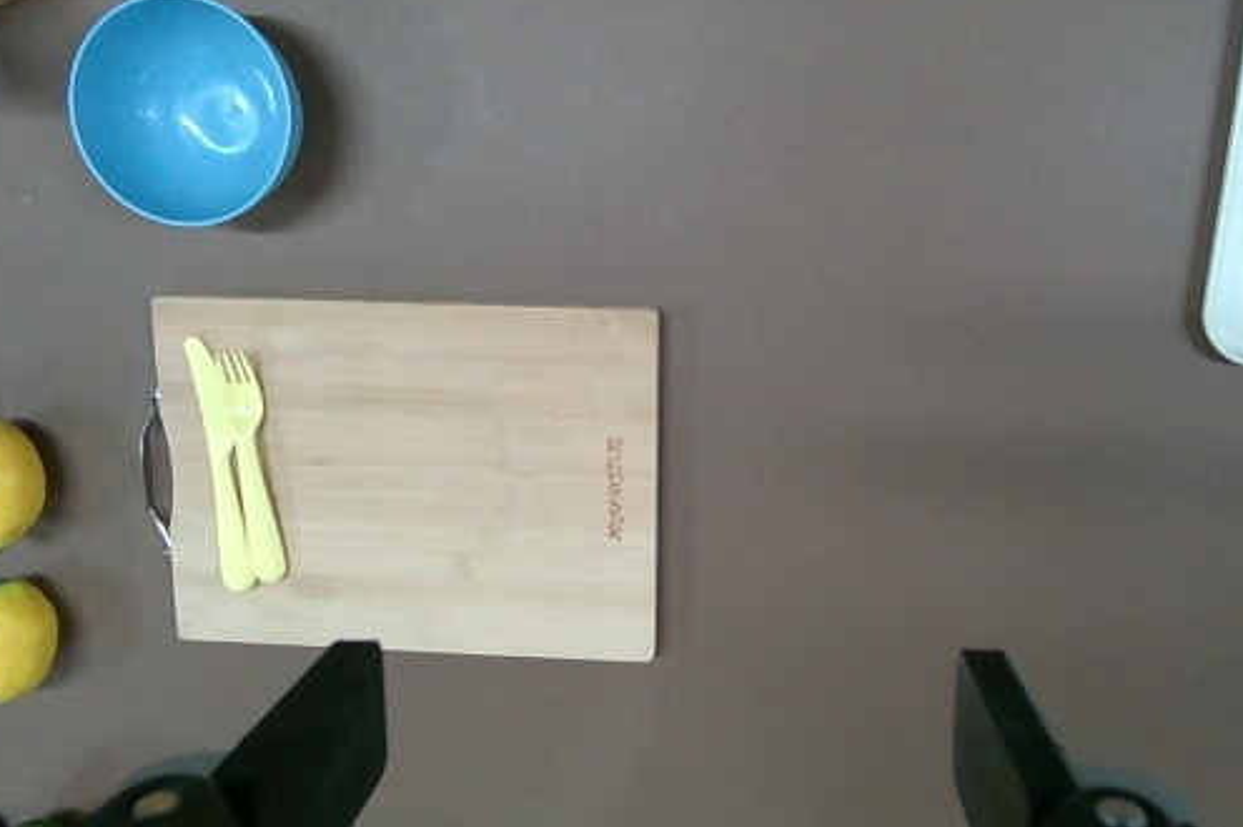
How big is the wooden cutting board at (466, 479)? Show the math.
True span ≈ 32.2 cm
Endpoints: (174, 472), (655, 485)
Apparent span = √((655 − 174)² + (485 − 472)²) = 481 px
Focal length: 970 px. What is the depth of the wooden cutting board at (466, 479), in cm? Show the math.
Depth = focal length × true span ÷ apparent span = 970 × 32.2 ÷ 481 = 64.9 cm
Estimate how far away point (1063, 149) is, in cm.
60.3
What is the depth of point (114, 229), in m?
0.630
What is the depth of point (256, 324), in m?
0.623
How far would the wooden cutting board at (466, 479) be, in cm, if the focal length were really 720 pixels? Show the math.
Depth = focal length × true span ÷ apparent span = 720 × 32.2 ÷ 481 = 48.2 cm
